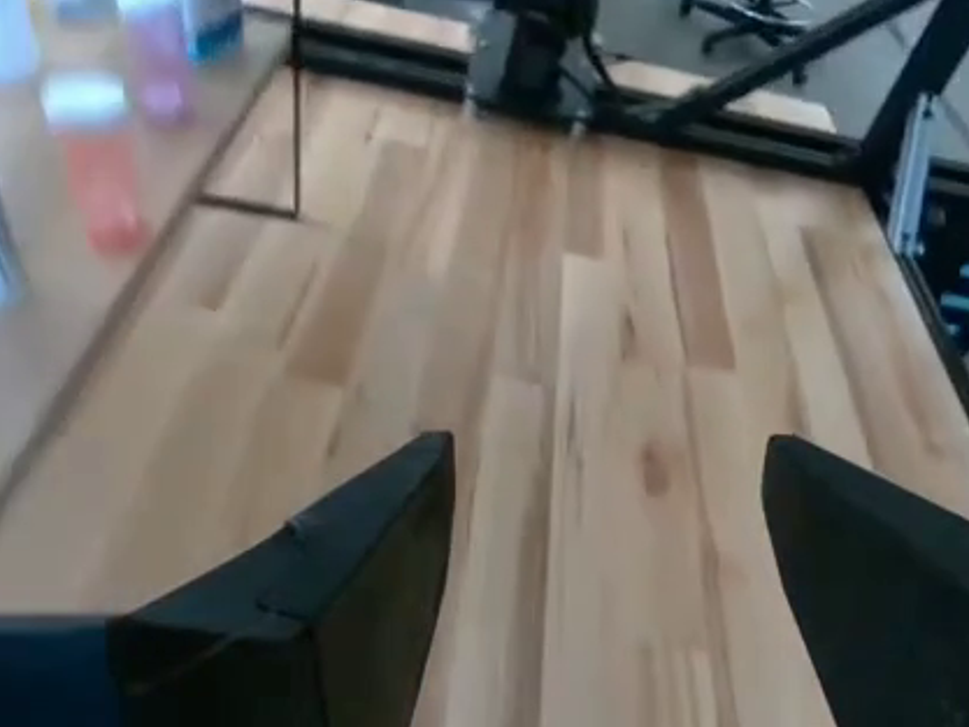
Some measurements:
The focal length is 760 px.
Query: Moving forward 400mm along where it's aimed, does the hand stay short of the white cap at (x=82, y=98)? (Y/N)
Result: N.
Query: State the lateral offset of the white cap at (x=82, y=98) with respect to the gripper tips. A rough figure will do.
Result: Left 177mm.
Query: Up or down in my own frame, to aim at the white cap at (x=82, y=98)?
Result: Up.
